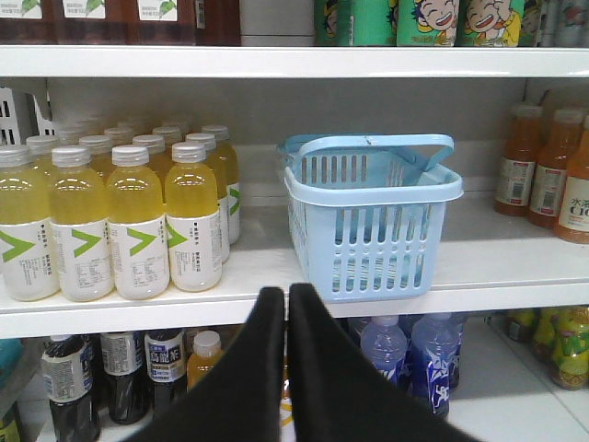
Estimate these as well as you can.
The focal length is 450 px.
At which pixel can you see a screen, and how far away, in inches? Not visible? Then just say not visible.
not visible
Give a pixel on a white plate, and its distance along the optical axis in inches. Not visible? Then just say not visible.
not visible
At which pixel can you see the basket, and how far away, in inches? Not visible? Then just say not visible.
(x=373, y=250), 20.5 in
